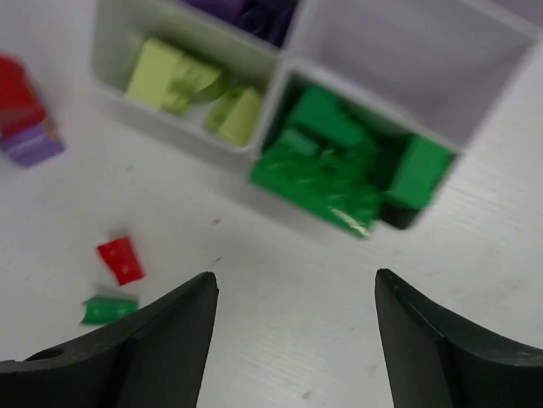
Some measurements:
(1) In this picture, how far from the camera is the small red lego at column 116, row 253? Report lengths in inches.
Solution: Estimated at 10.3 in.
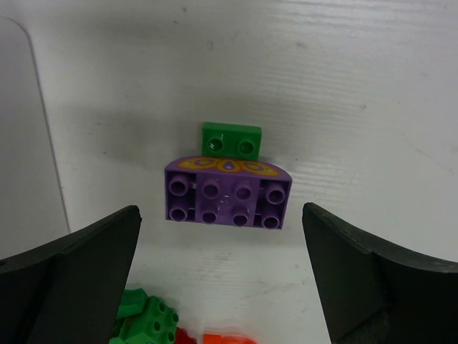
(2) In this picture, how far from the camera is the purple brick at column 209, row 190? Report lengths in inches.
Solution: Estimated at 5.6 in.
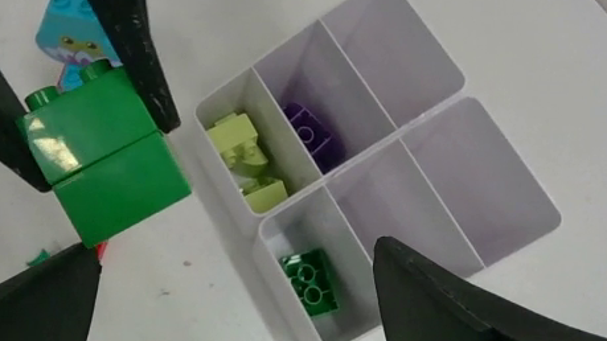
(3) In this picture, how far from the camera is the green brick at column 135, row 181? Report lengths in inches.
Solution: Estimated at 5.5 in.
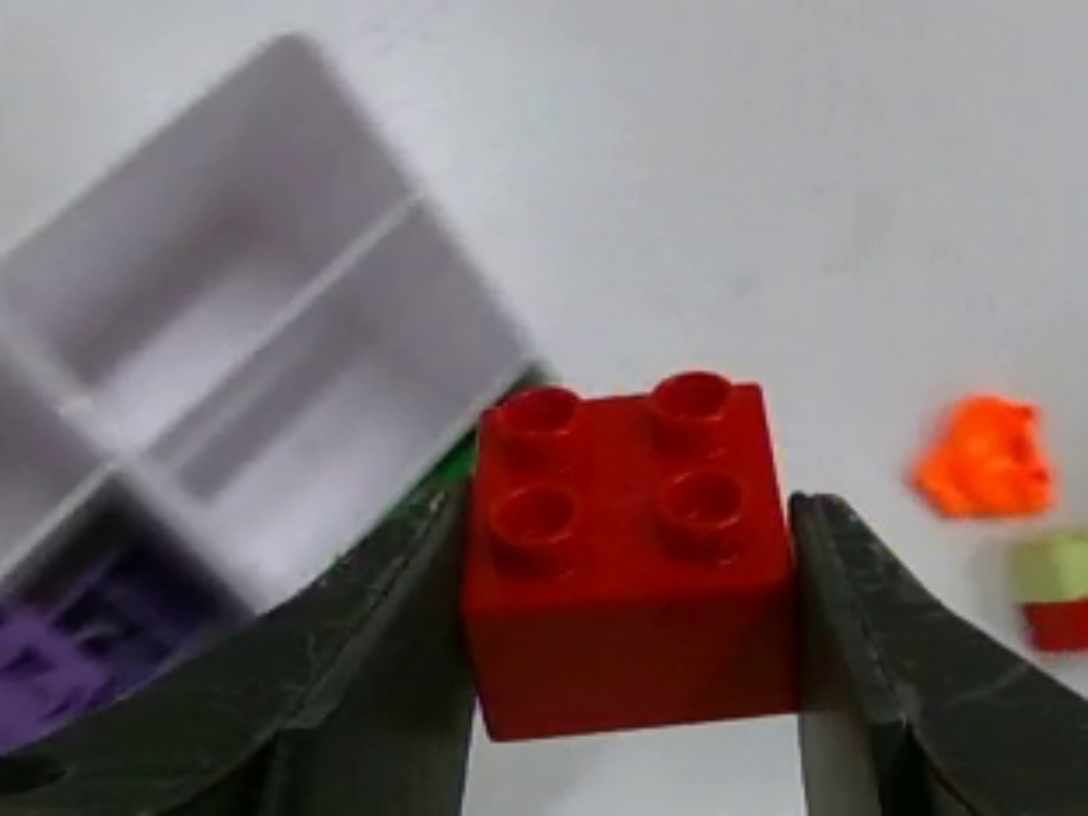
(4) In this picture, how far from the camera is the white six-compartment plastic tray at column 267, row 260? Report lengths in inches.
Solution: Estimated at 17.0 in.
